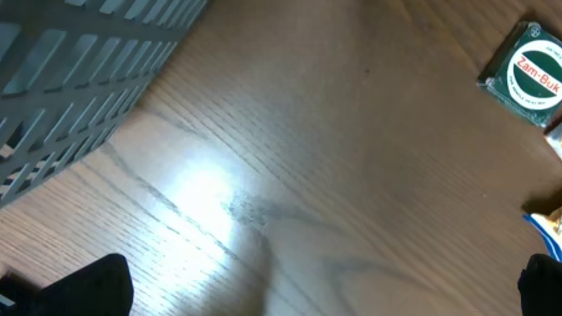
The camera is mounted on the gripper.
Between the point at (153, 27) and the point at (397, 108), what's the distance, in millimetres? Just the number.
207
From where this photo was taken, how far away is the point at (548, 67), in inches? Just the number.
11.9
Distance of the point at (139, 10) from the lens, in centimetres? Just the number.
18.7
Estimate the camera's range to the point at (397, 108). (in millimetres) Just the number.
340
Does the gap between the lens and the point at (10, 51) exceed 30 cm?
no
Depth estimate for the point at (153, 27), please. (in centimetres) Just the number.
22.6
